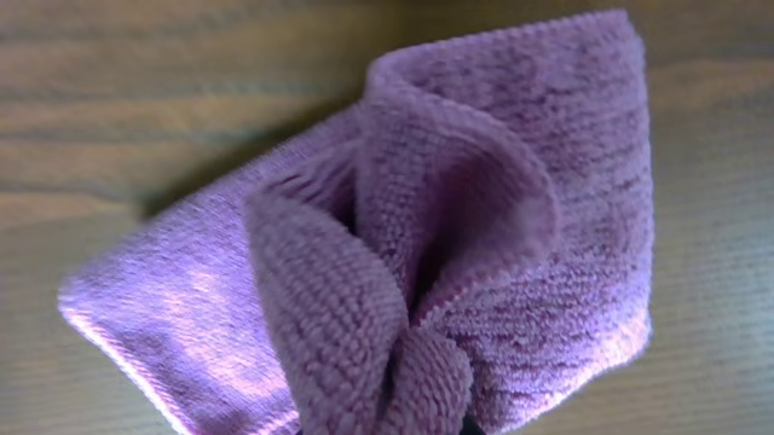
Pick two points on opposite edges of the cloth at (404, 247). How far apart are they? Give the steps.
Real size ~ 18.5 cm
Endpoints: (62, 310), (651, 203)
Size in pixels = sqrt((651 - 62)**2 + (310 - 203)**2) = 599 px
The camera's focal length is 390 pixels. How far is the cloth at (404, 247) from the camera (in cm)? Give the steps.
Distance = focal length * real size / size in pixels = 390 * 18.5 / 599 = 12.0 cm
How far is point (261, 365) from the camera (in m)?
0.137
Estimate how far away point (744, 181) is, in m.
0.134
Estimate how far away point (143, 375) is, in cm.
13.3
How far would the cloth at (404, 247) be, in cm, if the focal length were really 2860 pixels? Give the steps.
Distance = focal length * real size / size in pixels = 2860 * 18.5 / 599 = 88.3 cm
